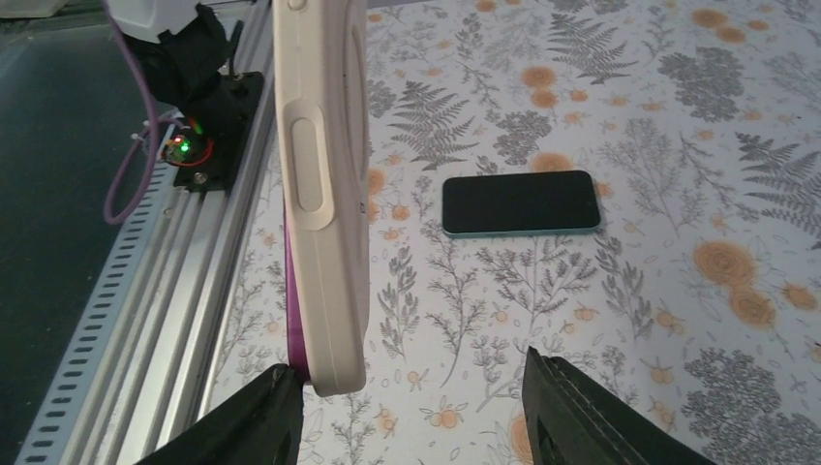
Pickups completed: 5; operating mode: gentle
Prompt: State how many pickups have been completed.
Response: 5 pickups have been completed.

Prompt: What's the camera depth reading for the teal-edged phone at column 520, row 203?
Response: 40.2 cm

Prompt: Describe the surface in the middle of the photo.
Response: It is a pale surface with a botanical print of grey ferns, leafy sprigs and orange flowers.

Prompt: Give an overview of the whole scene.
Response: A dark-screened, teal-edged phone lies on a pale surface printed with plants and flowers. Two black gripper fingers reach in from the bottom, and a white and purple object is near the left one. Along the left side are metal rails and a device with a purple cable and a small green light.

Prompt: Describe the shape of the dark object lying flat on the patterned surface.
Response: It is a flat rectangle with rounded corners.

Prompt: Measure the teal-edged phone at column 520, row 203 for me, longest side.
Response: 14.7 cm

